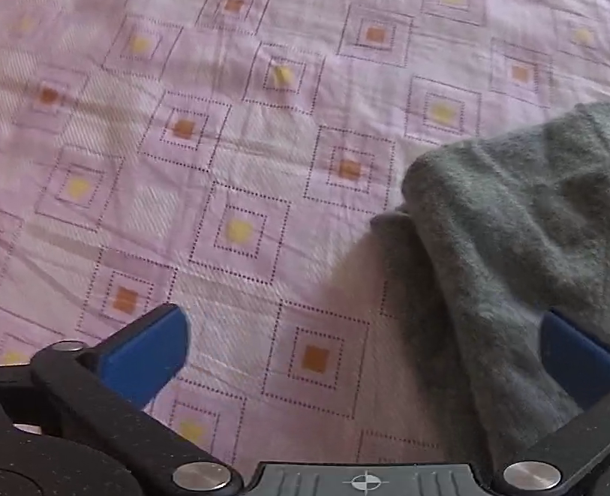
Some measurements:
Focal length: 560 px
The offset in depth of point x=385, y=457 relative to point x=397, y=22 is -8 centimetres.
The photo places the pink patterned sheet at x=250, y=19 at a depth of 28 centimetres.
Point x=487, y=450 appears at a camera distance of 19 centimetres.
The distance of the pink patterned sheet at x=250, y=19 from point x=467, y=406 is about 22 centimetres.
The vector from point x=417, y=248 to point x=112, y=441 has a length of 17 centimetres.
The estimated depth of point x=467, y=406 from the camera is 20 centimetres.
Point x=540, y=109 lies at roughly 26 centimetres from the camera.
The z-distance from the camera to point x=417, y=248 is 22 centimetres.
